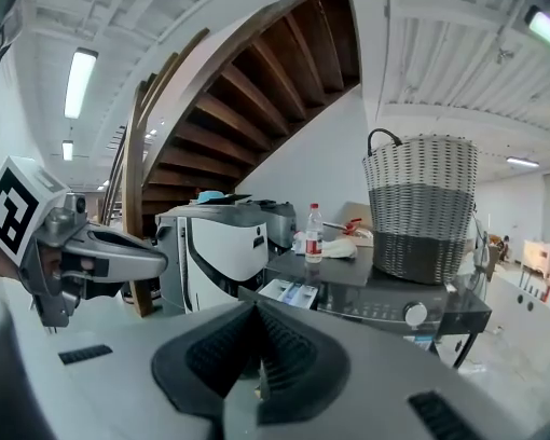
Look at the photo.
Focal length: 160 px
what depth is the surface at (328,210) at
The depth is 190.5 centimetres.
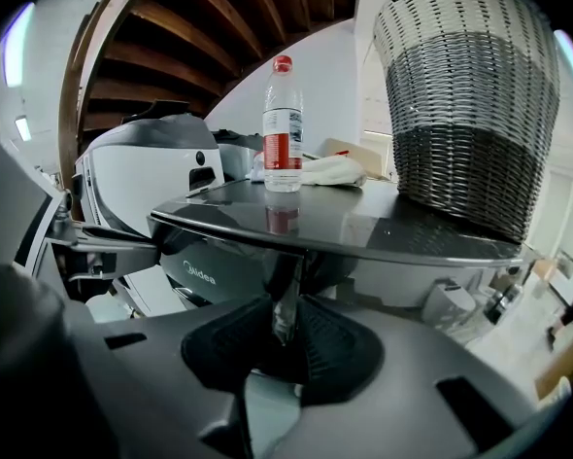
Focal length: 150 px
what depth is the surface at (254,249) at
The depth is 10.6 centimetres.
